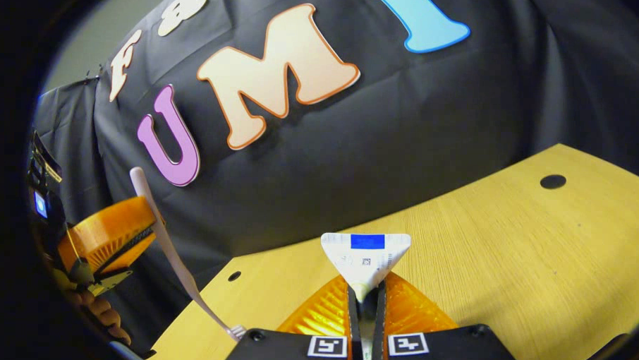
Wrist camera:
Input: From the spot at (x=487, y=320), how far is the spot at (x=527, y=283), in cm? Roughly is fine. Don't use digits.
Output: Six centimetres.
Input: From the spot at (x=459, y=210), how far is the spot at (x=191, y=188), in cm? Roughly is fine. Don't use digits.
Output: Sixty-eight centimetres.
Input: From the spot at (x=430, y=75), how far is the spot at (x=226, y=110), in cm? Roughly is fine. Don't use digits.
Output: Forty-seven centimetres.
